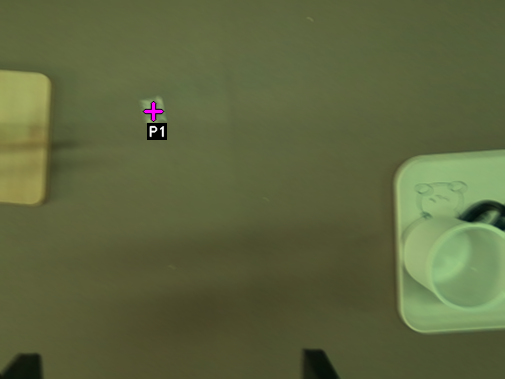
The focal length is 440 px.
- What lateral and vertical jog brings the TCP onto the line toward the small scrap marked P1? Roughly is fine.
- 51 mm to the left; 131 mm up
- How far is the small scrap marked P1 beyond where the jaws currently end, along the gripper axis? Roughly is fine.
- 384 mm
